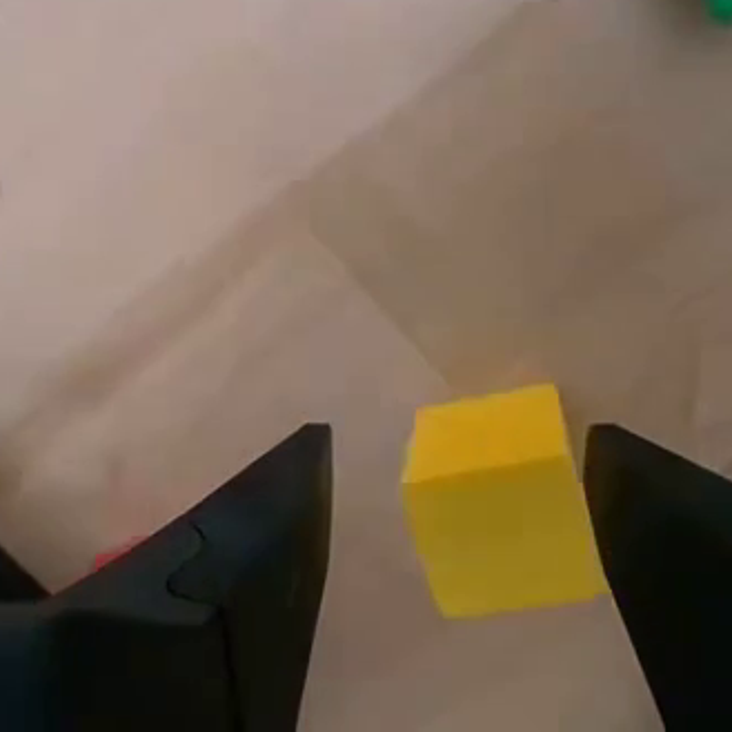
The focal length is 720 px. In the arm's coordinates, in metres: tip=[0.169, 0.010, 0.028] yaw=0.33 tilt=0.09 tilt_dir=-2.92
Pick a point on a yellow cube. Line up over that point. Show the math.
Yellow cube: pixel (497, 510)
Going straight down, the gripper lands at: (454, 368)
Gap right in the picture ≈ 0.007 m
Gap up in the picture ≈ -0.012 m
Picture right, in the arm's axes = (cos(yaw), sin(yaw)) = (cos(0.33), sin(0.33)) = (0.946, 0.324)
Picture up, in the arm's axes = (-sin(yaw), cos(yaw)) = (-0.324, 0.946)
Move = gap right × picture right + gap up × picture up = 0.007 × (0.946, 0.324) + (-0.012) × (-0.324, 0.946) = (0.011, -0.009) m
New position = tip + move = (0.169, 0.010) + (0.011, -0.009) = (0.180, 0.001) m
Distance to move = √(0.011² + (-0.009)²) = 0.014 m
Lined up before moving (within 0.02 m)? 0.014 < 0.02, so yes
